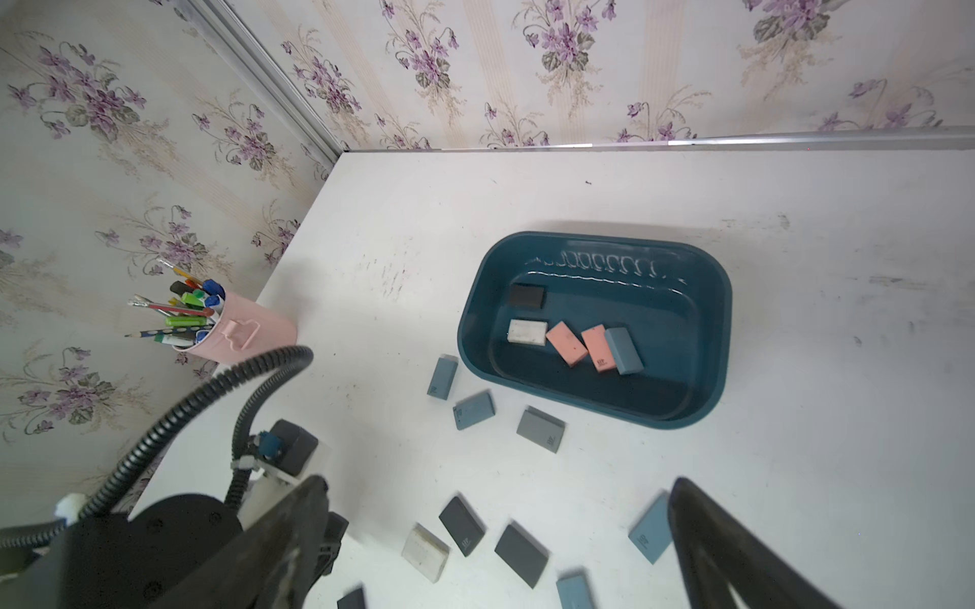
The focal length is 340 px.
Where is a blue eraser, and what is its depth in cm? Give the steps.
Position in the image: (475, 409)
Edge pixels: (455, 418), (492, 402)
Size in pixels = √((492 − 455)² + (418 − 402)²) = 40 px
Physical size ≈ 4.6 cm
Depth = focal length × physical size / size in pixels = 340 × 4.6 / 40 = 39.1 cm
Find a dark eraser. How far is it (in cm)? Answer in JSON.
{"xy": [458, 521], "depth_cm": 34.2}
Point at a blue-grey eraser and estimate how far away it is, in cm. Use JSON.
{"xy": [617, 337], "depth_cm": 35.2}
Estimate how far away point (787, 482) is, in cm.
27.9
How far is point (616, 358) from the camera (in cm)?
34.4
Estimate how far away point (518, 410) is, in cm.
37.6
